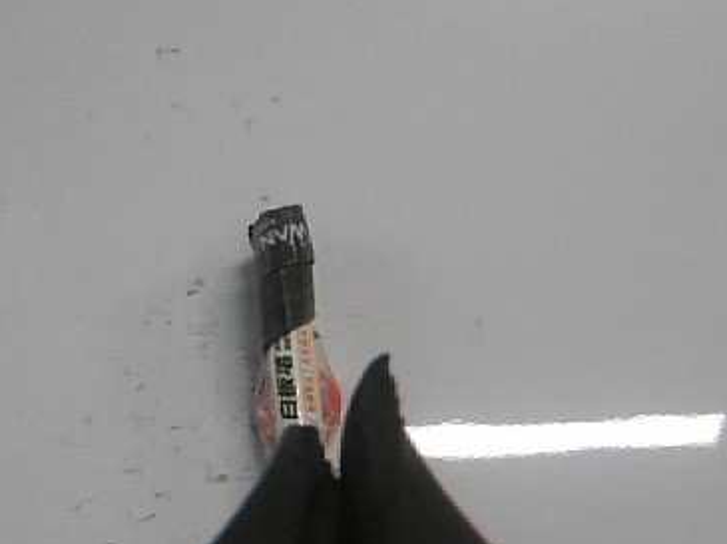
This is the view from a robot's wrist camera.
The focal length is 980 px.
Identify whichever of point [212, 405] and point [309, 523] lies farther from the camera. -> point [212, 405]
Tell me if the marker @ [287, 315] is nearer to the camera than 18 inches. (Y/N) -> Y
Could you tell me how far apart the marker @ [287, 315] and the board @ [708, 198] really are, in inches? Roughly is fine. Don't use digits. -> six inches
how far apart point [309, 523] and point [548, 277]
Give it in inches. Roughly is fine. Don't use digits. -> eleven inches
Depth reading at the board @ [708, 198], in inches? Roughly is fine. Don't use digits. -> fourteen inches
Check whether the distance from the camera to point [80, 295] exceeds 30 inches. (Y/N) -> N
